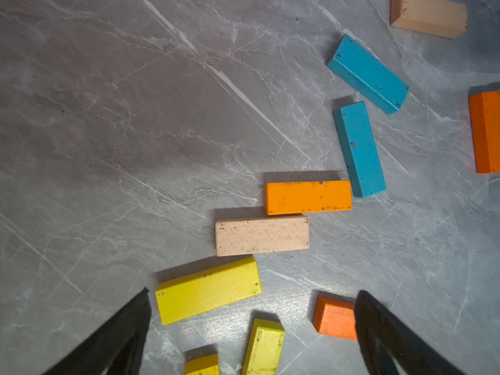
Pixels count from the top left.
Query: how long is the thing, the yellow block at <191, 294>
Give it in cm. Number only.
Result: 8.7
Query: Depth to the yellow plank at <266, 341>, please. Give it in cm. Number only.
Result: 19.1
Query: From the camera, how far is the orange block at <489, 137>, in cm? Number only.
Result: 24.4
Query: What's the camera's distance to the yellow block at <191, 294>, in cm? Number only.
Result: 18.0
